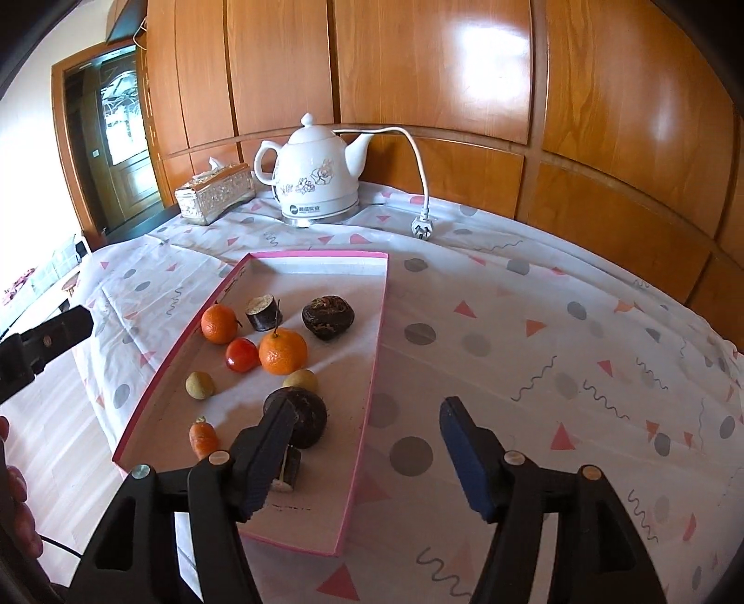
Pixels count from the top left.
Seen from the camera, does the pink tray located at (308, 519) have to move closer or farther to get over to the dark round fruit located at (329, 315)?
farther
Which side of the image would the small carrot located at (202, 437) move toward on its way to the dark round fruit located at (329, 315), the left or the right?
right
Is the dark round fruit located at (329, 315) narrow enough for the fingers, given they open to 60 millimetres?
yep
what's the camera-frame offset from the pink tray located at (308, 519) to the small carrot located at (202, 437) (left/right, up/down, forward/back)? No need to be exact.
left by 81 millimetres, up by 43 millimetres, forward by 22 millimetres
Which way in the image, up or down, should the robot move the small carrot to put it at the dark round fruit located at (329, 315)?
up
